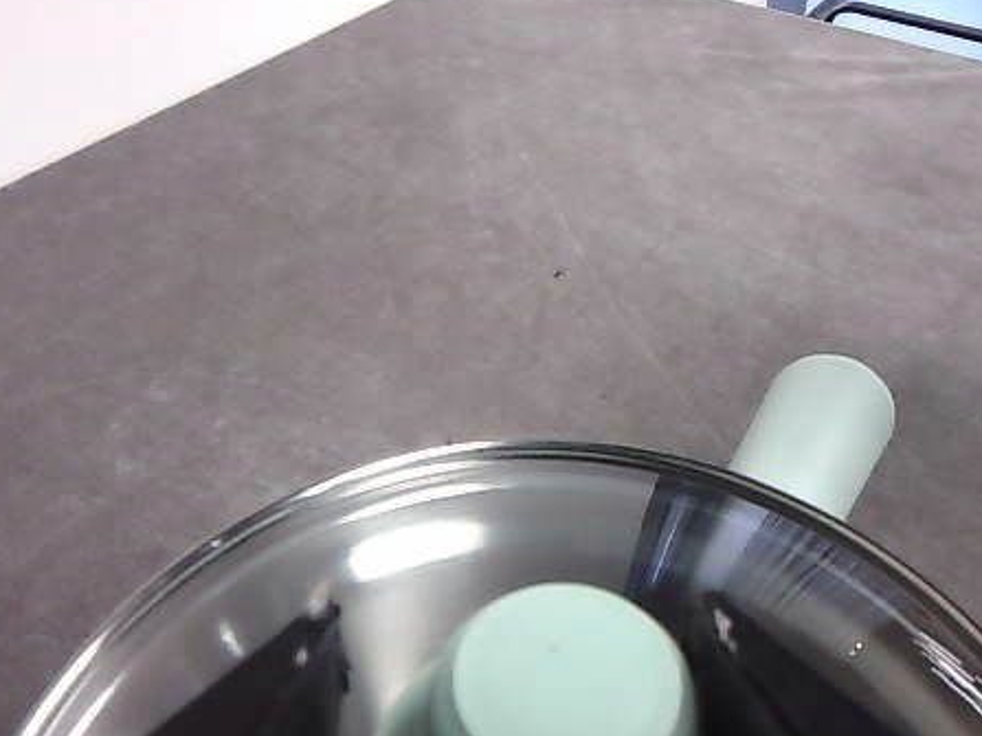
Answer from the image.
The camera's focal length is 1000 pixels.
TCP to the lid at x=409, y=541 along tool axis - 6 cm
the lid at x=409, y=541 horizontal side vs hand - left
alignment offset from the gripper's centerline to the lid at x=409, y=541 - 2 cm to the left / 2 cm down
